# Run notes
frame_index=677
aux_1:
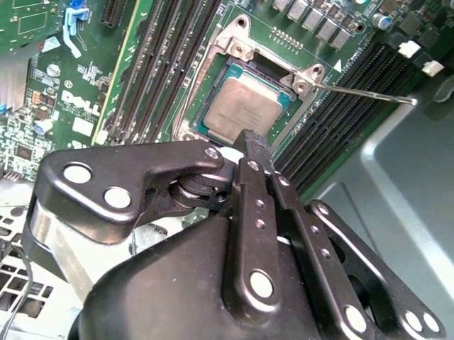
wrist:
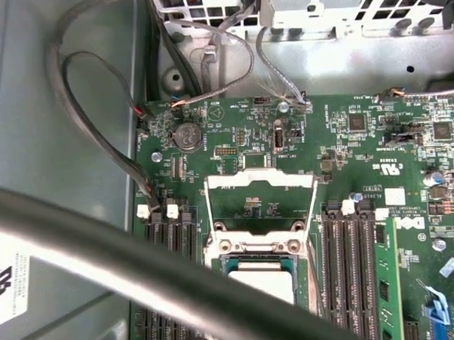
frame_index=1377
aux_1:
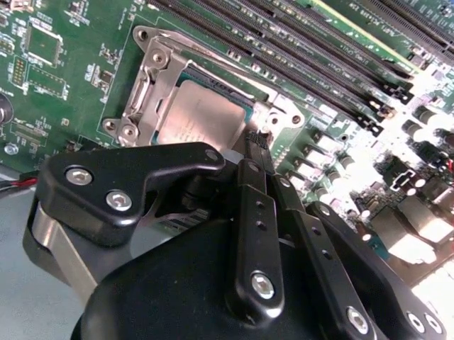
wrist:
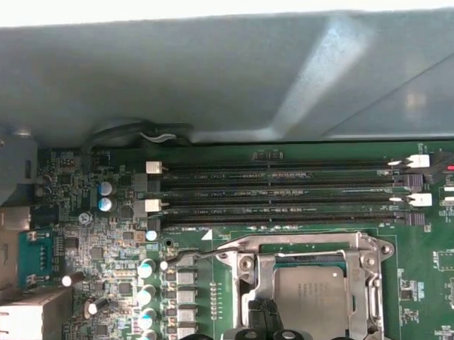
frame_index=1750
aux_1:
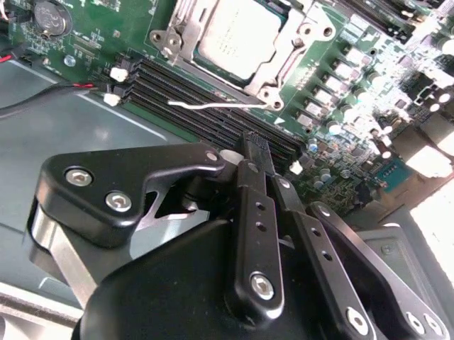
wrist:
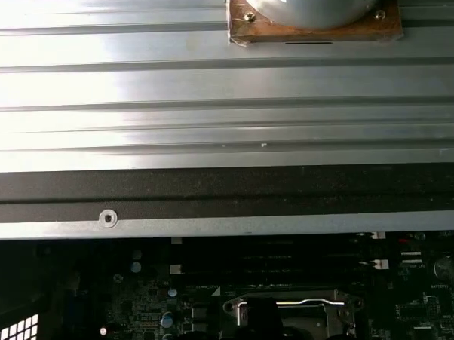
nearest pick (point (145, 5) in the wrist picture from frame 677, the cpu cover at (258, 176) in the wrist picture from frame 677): the cpu cover at (258, 176) in the wrist picture from frame 677
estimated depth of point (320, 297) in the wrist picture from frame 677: 19.6 centimetres
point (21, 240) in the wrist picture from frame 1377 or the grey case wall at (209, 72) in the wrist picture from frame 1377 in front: the grey case wall at (209, 72) in the wrist picture from frame 1377
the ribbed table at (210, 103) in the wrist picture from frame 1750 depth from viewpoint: 26.6 centimetres
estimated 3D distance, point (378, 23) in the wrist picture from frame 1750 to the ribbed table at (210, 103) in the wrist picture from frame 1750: 17.1 centimetres
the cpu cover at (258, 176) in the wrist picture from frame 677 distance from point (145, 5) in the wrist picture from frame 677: 18.0 centimetres
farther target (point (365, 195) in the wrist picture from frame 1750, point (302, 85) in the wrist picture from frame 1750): point (302, 85) in the wrist picture from frame 1750
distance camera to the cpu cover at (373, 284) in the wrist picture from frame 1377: 16.4 centimetres
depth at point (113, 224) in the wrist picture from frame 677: 19.2 centimetres
